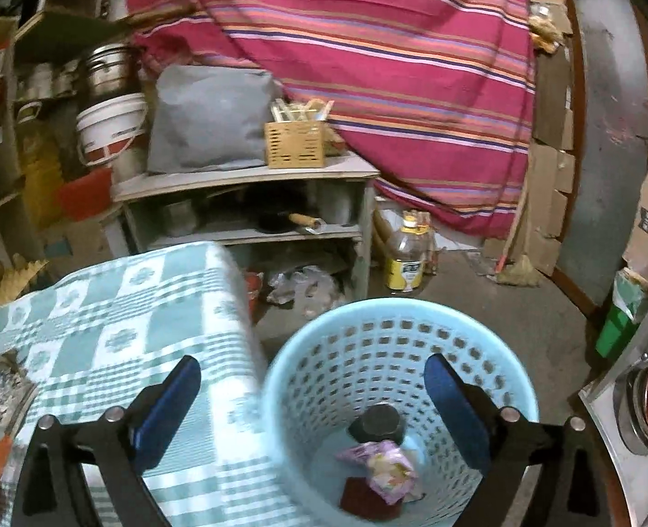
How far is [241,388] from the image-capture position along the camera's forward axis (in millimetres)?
224

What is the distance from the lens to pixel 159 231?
0.84 metres

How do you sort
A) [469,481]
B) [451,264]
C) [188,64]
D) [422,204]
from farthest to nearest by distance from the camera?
[451,264], [422,204], [188,64], [469,481]

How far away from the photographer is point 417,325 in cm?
31.0

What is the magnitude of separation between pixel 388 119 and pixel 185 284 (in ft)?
3.07

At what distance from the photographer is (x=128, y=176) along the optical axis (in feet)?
2.65

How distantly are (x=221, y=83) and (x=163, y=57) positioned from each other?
0.51 metres

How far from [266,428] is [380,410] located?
240 mm

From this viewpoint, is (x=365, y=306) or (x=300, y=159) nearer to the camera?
(x=365, y=306)

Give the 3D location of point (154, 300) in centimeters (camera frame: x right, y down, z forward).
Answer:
(-23.7, 5.1, 33.8)

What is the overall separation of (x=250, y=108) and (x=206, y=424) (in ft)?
2.45

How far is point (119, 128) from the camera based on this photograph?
69.8cm

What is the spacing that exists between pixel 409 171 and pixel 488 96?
550mm

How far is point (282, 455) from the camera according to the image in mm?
154

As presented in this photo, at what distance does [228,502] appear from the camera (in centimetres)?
13.2

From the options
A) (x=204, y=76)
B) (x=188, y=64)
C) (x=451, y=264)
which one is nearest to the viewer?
(x=204, y=76)

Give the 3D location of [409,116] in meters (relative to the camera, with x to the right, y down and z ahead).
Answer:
(0.340, -0.572, 0.949)

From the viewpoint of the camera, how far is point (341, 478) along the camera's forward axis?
31.1 centimetres

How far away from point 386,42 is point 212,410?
1.20 metres

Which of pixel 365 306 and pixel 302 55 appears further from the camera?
pixel 302 55

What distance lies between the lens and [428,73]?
2.837 feet

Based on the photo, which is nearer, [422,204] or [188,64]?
[188,64]

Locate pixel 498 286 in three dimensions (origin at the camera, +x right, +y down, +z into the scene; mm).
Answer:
(854, 105, 1171)
